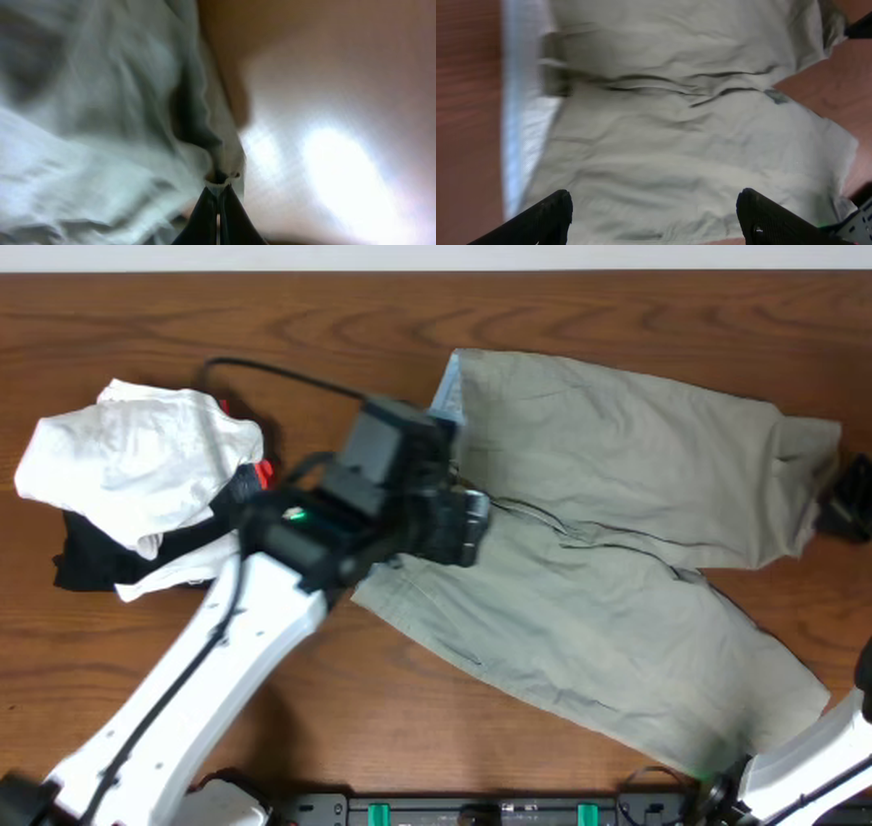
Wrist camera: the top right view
Q1. how far r the fingers from the cloth at <674, 136>
A1. The fingertips are 23.4 centimeters from the cloth at <674, 136>.

